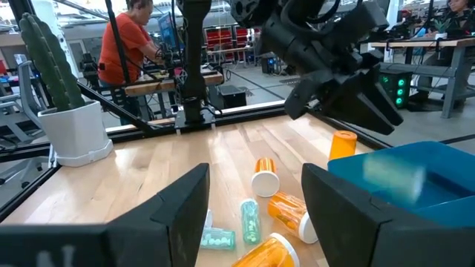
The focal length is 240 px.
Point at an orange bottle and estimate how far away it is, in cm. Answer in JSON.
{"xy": [286, 206], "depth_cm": 32.1}
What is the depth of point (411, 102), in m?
3.450
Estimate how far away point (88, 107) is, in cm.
60.1
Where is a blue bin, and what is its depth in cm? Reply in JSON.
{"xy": [444, 205], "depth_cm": 24.3}
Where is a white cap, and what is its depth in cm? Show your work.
Position in the image: (264, 181)
Endpoints: (251, 183), (279, 183)
Apparent span = 279 − 251 = 28 px
True span ≈ 4.5 cm
Distance = focal length × true span ÷ apparent span = 240 × 4.5 ÷ 28 = 38.6 cm
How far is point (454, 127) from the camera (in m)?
2.568
